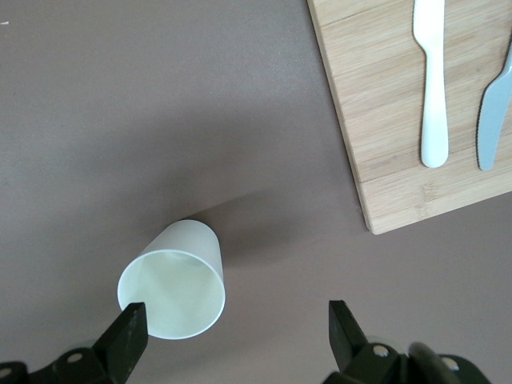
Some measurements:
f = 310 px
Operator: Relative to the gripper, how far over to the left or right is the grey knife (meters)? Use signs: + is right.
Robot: 0.209
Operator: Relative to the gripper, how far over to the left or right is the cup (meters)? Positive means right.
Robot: -0.063
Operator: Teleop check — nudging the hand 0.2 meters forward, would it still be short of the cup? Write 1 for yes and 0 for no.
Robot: 0
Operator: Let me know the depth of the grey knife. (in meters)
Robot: 0.252
